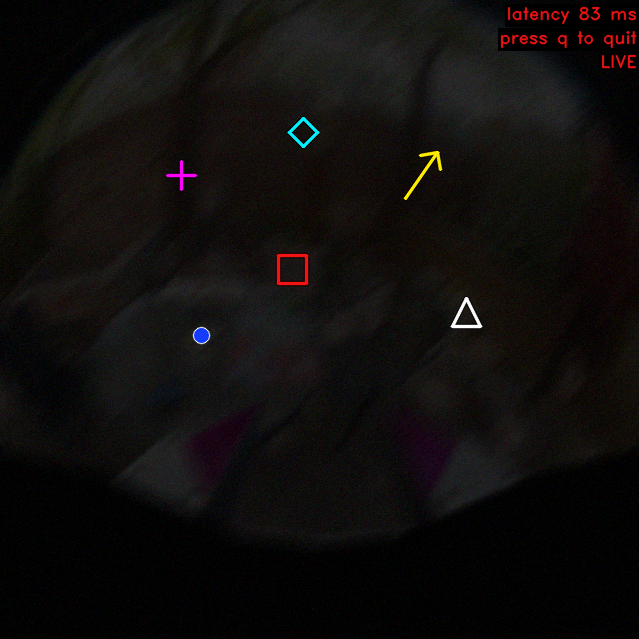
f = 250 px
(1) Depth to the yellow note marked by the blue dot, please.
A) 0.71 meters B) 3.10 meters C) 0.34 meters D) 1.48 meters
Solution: A
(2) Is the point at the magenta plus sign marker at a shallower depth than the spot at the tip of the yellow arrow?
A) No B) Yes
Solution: B
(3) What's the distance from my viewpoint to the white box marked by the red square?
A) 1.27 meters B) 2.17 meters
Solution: B
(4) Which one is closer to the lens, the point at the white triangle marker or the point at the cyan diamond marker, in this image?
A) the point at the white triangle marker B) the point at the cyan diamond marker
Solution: A
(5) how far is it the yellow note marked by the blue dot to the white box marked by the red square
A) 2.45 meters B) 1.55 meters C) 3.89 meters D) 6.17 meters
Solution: B
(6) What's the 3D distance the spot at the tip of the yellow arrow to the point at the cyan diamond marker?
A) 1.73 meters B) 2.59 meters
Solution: B
